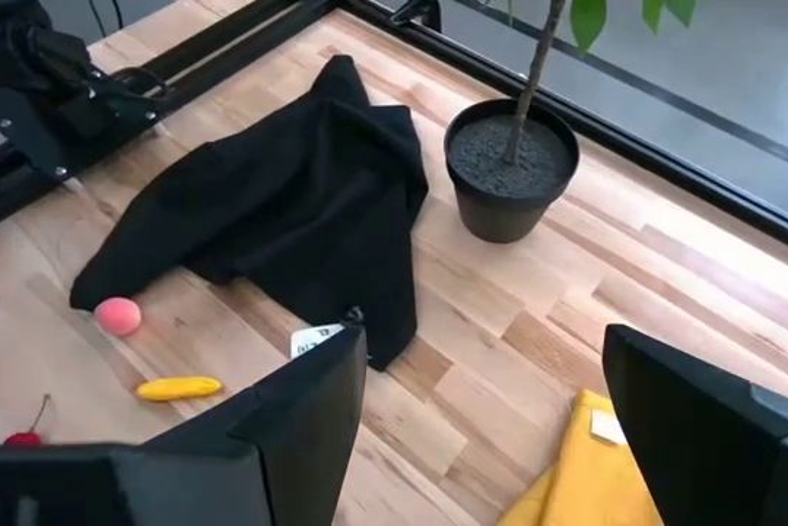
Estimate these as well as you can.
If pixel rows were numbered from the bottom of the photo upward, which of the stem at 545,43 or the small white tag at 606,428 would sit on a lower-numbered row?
the small white tag
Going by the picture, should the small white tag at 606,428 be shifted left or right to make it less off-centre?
left
